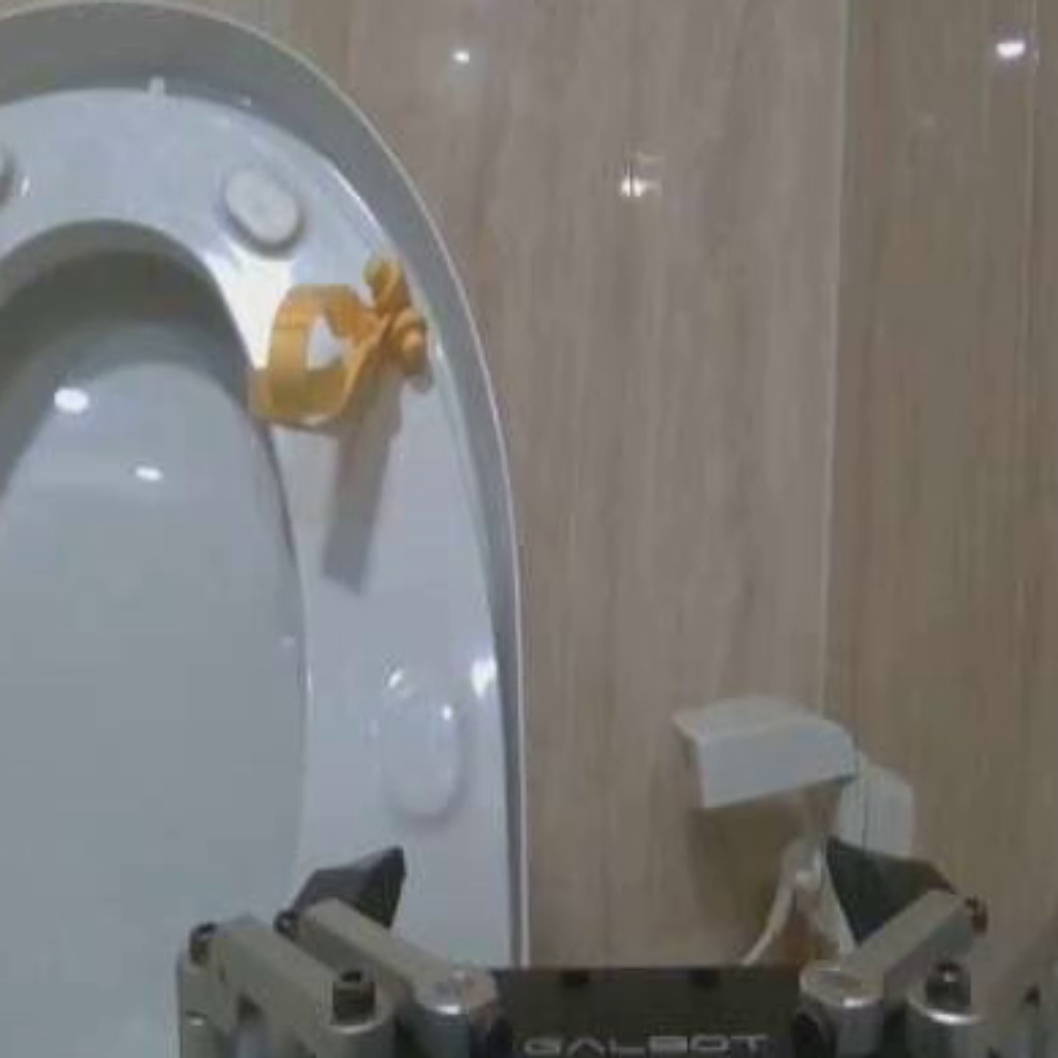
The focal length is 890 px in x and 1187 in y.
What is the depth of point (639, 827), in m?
0.672
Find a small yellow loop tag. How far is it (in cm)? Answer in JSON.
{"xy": [380, 331], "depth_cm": 36.0}
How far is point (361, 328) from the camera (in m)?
0.359
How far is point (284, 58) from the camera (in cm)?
45.2
